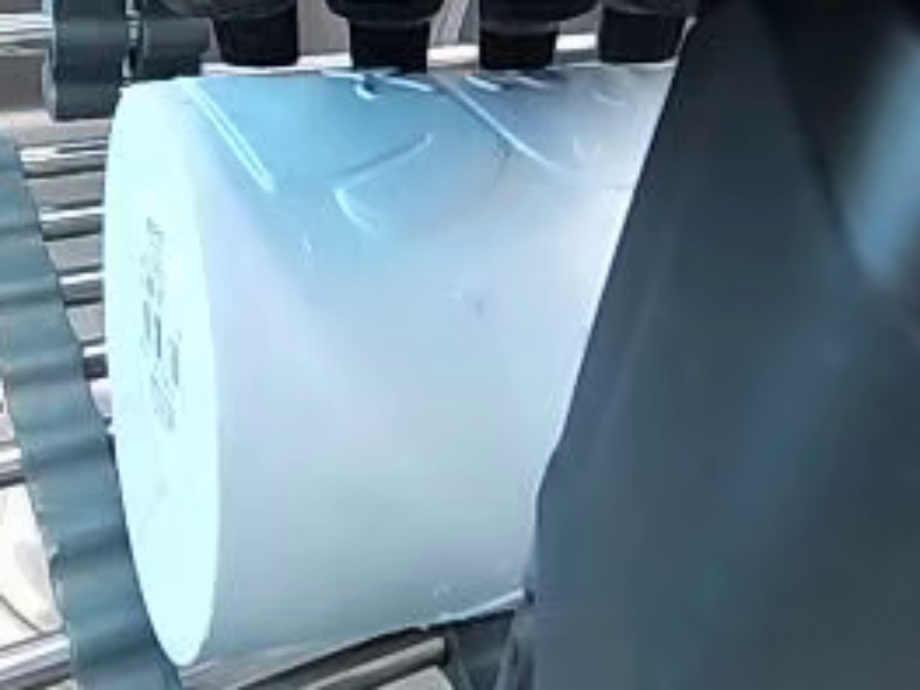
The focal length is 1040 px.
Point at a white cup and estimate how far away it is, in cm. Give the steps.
Location: (358, 260)
Endpoints: (383, 76), (396, 629)
Apparent span = √((396 − 383)² + (629 − 76)²) = 553 px
True span ≈ 5.1 cm
Depth = focal length × true span ÷ apparent span = 1040 × 5.1 ÷ 553 = 9.6 cm
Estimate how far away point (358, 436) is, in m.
0.085
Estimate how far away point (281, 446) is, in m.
0.083
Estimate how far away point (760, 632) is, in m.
0.056
